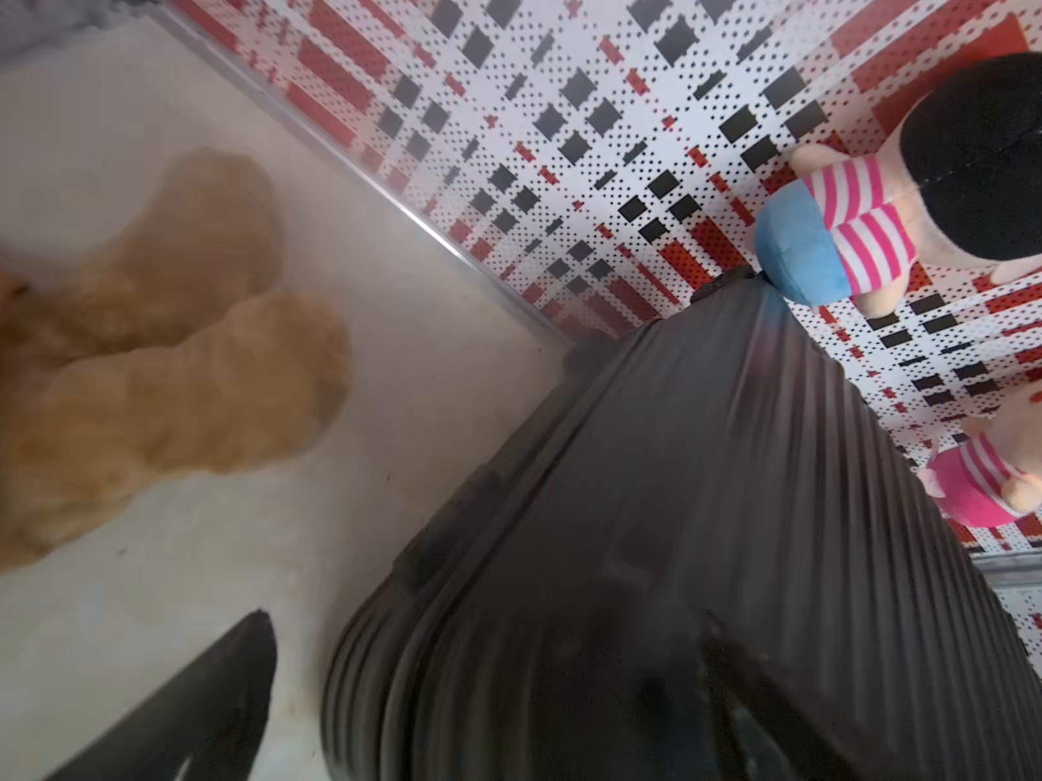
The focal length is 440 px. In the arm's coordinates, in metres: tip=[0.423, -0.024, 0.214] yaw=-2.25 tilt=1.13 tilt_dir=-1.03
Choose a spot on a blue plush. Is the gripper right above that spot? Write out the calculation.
Blue plush: at (796, 250)
Going straight down, the gripper lands at: (258, 655)
Offset right in the image ≈ 0.242 m
Offset up in the image ≈ 0.227 m
Image right, in the arm's axes = (cos(yaw), sin(yaw)) = (cos(-2.25), sin(-2.25)) = (-0.628, -0.778)
Image up, in the arm's axes = (-sin(yaw), cos(yaw)) = (0.778, -0.628)
Move = offset right × image right + offset up × image up = 0.242 × (-0.628, -0.778) + 0.227 × (0.778, -0.628) = (0.025, -0.331) m
Target = tip + move = (0.423, -0.024) + (0.025, -0.331) = (0.448, -0.355) m
Length of the move = √(0.025² + (-0.331)²) = 0.332 m
Lined up (within 0.02 m)? 0.332 ≥ 0.02, so no
